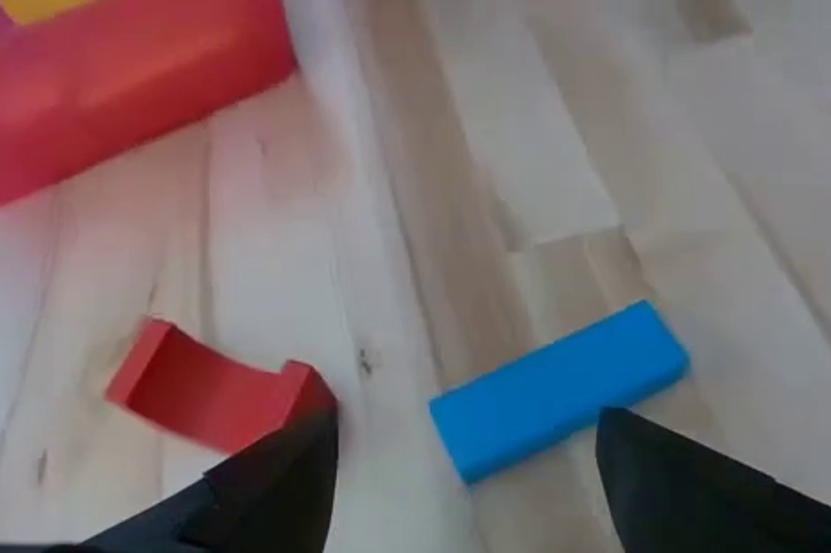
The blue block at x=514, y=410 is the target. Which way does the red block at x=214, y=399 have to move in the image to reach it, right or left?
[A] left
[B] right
B
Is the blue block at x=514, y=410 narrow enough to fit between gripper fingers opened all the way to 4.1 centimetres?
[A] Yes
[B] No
A
